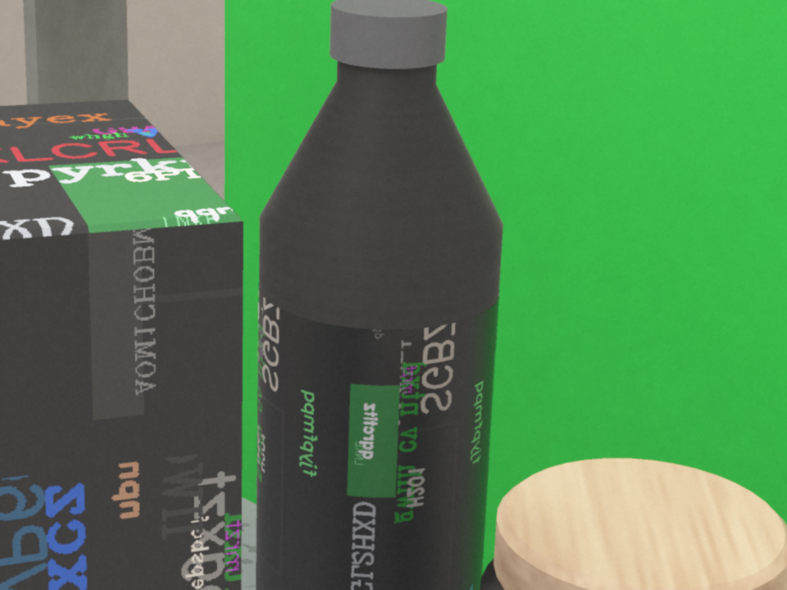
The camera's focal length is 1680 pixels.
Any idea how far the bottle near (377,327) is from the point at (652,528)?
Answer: 9.6 cm
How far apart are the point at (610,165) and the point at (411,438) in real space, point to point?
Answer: 46.4 cm
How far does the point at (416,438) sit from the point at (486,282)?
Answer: 4.5 cm
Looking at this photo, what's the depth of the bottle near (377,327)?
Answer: 42.8 cm
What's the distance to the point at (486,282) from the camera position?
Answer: 44.0 cm
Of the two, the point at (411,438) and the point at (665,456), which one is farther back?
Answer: the point at (665,456)
